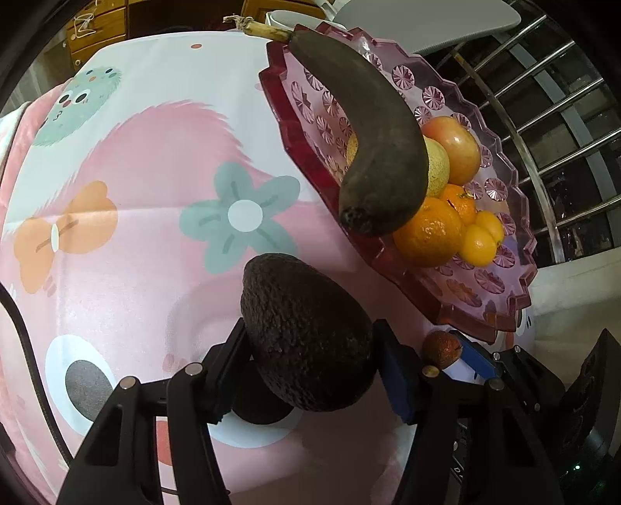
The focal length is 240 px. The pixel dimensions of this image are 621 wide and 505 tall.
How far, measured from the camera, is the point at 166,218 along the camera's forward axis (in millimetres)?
120

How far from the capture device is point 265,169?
0.149 metres

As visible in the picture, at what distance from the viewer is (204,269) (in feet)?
0.403

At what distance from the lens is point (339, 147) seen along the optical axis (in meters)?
0.157

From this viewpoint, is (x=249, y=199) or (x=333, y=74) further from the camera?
(x=249, y=199)

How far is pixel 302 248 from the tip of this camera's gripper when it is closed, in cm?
4.7

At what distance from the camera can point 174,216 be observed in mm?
122

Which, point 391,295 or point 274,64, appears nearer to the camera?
point 274,64

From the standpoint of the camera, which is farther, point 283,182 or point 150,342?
point 283,182

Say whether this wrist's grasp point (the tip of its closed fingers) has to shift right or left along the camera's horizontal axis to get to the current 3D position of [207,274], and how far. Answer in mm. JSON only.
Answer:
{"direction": "left", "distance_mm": 55}

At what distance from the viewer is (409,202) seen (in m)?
0.068

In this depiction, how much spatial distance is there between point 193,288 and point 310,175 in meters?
0.087

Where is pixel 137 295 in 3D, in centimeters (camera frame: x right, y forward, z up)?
(-9.5, 10.6, -1.7)

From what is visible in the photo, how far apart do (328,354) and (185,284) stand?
85 millimetres

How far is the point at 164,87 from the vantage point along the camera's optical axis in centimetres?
13.4

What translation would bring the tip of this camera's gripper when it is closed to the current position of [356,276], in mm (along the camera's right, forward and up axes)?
(31, 24, 26)

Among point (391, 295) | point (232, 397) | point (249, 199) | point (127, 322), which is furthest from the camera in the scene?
point (391, 295)

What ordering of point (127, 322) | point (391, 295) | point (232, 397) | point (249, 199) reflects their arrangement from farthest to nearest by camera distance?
point (391, 295) > point (249, 199) > point (127, 322) > point (232, 397)

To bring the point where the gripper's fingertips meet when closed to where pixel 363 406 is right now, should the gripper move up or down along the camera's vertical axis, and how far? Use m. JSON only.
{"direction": "down", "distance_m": 0.060}

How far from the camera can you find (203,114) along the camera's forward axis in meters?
0.141

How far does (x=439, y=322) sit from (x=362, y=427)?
0.102 metres

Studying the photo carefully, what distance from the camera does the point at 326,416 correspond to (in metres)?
0.127

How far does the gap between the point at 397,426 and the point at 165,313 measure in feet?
0.578

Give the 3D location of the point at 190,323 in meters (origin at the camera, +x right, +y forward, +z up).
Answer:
(-0.063, 0.114, -0.032)

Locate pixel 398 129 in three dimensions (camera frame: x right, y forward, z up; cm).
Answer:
(3.5, 7.8, 5.2)

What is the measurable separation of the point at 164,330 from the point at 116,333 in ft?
0.103

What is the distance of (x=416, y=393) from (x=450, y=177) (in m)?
0.173
